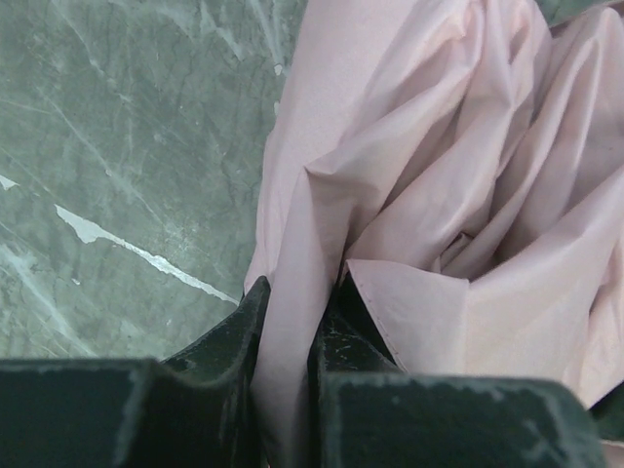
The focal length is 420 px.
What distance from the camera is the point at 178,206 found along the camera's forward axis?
169 mm

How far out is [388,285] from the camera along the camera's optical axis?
0.316 ft

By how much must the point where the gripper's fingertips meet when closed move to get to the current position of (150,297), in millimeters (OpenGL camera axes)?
(-65, -9, -34)

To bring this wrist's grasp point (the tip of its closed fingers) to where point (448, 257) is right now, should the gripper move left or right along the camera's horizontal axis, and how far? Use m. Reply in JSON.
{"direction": "right", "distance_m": 0.045}

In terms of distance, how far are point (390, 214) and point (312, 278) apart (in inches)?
1.23

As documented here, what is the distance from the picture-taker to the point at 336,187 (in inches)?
4.17

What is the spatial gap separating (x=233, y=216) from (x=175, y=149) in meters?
0.034

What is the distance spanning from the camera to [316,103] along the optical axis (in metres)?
0.115

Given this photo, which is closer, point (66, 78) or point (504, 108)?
point (504, 108)

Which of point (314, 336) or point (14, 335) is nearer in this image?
point (314, 336)

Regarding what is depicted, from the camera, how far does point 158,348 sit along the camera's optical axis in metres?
0.191

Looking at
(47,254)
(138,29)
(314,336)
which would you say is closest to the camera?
(314,336)

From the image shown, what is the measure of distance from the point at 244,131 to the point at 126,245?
0.071 metres

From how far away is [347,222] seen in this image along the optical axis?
110 millimetres

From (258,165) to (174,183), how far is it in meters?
0.035

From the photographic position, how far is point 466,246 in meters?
0.122

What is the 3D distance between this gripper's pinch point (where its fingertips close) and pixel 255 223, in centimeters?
3.3

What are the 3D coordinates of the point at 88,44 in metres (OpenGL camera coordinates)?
(-0.082, 0.070, -0.154)

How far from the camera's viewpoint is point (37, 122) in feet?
0.543

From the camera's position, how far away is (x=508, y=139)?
0.385 ft

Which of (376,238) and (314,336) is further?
(376,238)

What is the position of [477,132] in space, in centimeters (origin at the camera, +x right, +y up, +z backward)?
(4.5, 2.8, -11.5)

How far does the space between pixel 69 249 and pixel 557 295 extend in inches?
7.19

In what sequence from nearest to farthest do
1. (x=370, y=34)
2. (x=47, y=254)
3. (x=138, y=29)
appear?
1. (x=370, y=34)
2. (x=138, y=29)
3. (x=47, y=254)

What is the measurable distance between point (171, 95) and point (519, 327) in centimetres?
13.8

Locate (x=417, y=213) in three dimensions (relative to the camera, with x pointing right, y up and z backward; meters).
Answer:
(0.029, 0.006, -0.114)

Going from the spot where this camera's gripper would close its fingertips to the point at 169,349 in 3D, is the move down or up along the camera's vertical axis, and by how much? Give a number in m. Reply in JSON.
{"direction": "down", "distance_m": 0.034}
